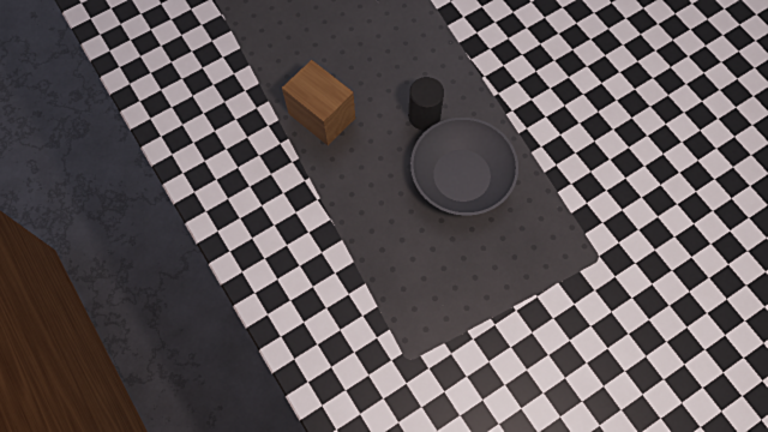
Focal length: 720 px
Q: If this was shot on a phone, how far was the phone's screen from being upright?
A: 69°
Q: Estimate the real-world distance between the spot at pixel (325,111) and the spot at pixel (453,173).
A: 15.1 cm
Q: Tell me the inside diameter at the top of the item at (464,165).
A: 10.6 cm
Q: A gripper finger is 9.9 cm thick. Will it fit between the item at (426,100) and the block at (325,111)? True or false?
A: false
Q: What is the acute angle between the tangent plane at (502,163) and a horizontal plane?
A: 46°
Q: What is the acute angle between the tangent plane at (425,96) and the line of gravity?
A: 90°
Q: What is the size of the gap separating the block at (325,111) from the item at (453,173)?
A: 8.0 cm
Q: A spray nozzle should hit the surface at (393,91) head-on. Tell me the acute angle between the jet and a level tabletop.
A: 90°
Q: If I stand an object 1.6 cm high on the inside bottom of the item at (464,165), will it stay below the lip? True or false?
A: true
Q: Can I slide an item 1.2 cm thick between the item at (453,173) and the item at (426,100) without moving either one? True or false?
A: false
